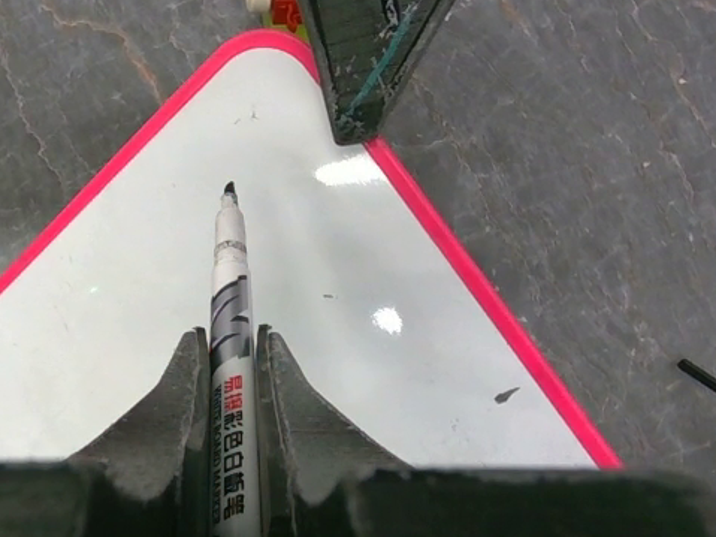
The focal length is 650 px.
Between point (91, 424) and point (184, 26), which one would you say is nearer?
point (91, 424)

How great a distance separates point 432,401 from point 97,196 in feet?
0.47

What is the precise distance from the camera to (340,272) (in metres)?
0.22

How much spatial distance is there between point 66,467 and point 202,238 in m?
0.20

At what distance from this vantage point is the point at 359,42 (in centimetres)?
18.6

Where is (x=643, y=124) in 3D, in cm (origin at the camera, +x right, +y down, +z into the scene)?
(20.4, -10.5, 51.3)

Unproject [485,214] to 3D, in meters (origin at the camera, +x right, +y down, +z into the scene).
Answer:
(0.083, -0.036, 0.460)

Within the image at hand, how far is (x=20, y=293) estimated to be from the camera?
25.2 centimetres

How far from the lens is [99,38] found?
412mm

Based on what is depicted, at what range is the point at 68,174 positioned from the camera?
0.39 metres

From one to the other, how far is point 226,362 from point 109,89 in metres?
0.35

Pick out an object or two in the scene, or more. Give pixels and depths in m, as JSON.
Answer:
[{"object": "whiteboard", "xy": [108, 316], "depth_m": 0.242}, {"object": "marker", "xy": [230, 278], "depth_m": 0.152}]

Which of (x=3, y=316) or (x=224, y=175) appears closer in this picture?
(x=224, y=175)

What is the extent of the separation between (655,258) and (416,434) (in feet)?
1.09

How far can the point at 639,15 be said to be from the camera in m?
0.54

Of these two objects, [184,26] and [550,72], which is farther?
[550,72]

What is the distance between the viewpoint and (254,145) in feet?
0.70

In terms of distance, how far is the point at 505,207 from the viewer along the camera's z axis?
1.527 feet
